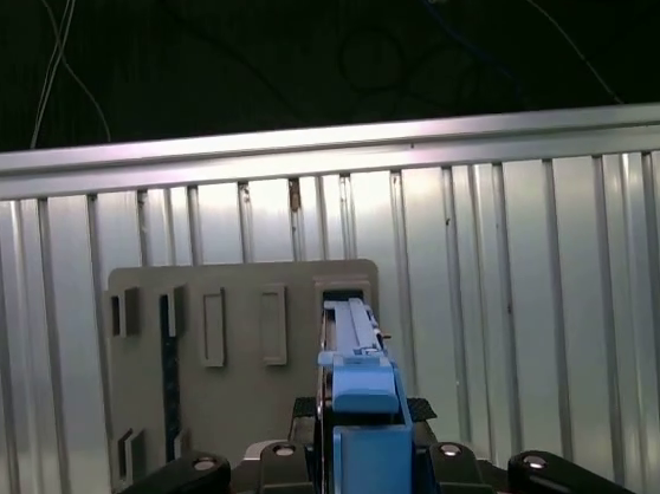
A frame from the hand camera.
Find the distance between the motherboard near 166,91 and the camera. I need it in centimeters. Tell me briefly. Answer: I can't find the motherboard in this picture.
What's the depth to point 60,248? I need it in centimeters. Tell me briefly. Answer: In camera coordinates, point 60,248 has a depth of 36.8 centimeters.
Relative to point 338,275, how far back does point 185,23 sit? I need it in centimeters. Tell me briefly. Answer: The camera's distance to point 185,23 is greater than its distance to point 338,275 by 83.2 centimeters.
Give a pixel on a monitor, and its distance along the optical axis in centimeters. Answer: I don't see the monitor anywhere in the frame.
